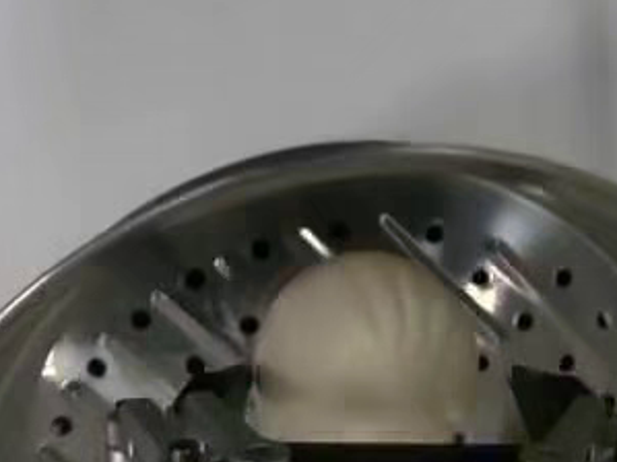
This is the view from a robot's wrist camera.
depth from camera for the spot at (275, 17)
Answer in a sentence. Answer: From the viewpoint of this photo, the spot at (275, 17) is 37.0 cm away.
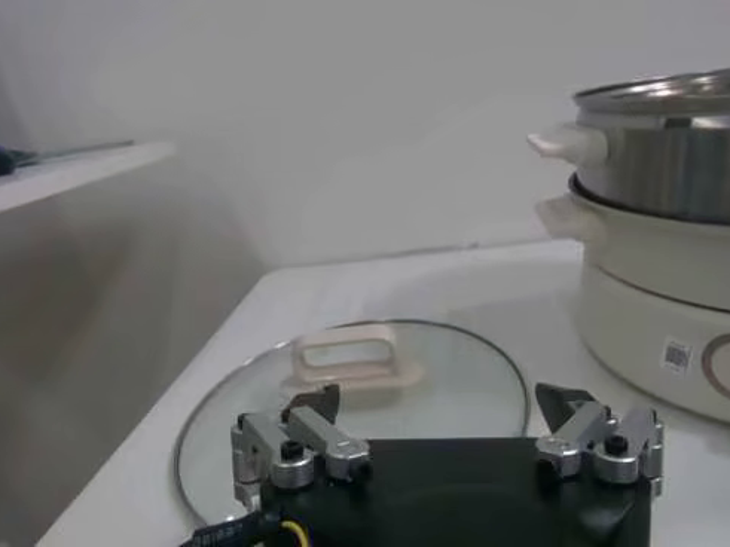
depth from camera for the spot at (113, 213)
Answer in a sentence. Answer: From the viewpoint of this photo, the spot at (113, 213) is 78.3 cm away.
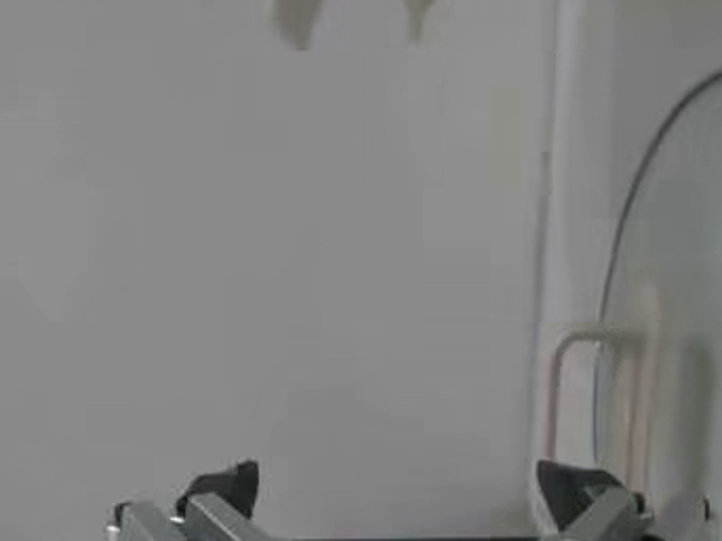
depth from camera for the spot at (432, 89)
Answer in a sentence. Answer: From the viewpoint of this photo, the spot at (432, 89) is 63.3 cm away.
